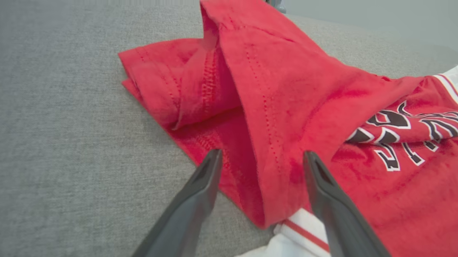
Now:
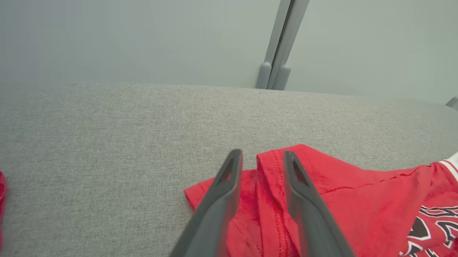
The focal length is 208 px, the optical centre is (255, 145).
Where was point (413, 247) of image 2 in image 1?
[387, 133]
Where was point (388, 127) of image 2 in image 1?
[381, 48]
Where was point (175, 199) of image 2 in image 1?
[112, 69]
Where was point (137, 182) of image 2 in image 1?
[71, 52]
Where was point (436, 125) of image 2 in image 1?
[436, 57]
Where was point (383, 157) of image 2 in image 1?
[370, 68]
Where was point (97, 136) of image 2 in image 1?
[36, 15]
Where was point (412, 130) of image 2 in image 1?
[408, 55]
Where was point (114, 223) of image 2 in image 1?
[36, 83]
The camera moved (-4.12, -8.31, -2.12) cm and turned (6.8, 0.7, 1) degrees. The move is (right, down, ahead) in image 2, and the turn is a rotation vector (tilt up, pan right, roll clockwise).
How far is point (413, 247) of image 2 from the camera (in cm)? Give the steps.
Match in image 1: (387, 133)
Lens distortion: small
Without the rotation = (387, 133) rotated by (-6.8, -0.7, -1) degrees = (383, 155)
Shift in y = 155 − 247 = -92 px
Pixels from centre = 155 − 145 = 10 px
Depth = (focal length × move down − pixels from centre × move ahead) / shift = (208 × (-8.31) − 10 × (-2.12)) / (-92) = (-1728.48 − (-21.2)) / (-92) = -1707.28 / (-92) = 18.6 cm
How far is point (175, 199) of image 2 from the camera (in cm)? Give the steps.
Match in image 1: (112, 69)
Lens distortion: small
Without the rotation = (112, 69) rotated by (-6.8, -0.7, -1) degrees = (112, 98)
Shift in y = 98 − 199 = -101 px
Pixels from centre = 98 − 145 = -47 px
Depth = (focal length × move down − pixels from centre × move ahead) / shift = (208 × (-8.31) − (-47) × (-2.12)) / (-101) = (-1728.48 − 99.64) / (-101) = -1828.12 / (-101) = 18.1 cm
